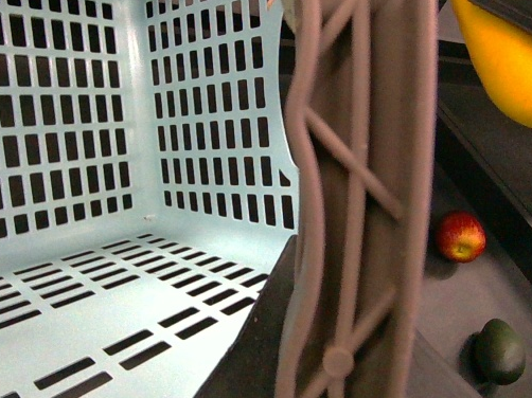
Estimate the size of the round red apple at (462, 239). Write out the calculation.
True size ≈ 8.1 cm
Opposite edges: (441, 219), (478, 255)
Size in pixels = √((478 − 441)² + (255 − 219)²) = 52 px
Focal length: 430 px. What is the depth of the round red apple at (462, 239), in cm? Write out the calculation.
Depth = focal length × true size ÷ size in pixels = 430 × 8.1 ÷ 52 = 67.0 cm
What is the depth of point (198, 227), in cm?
32.1
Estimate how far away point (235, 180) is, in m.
0.308
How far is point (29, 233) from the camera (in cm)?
28.1
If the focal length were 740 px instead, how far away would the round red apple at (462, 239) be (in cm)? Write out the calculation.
Depth = focal length × true size ÷ size in pixels = 740 × 8.1 ÷ 52 = 115.3 cm
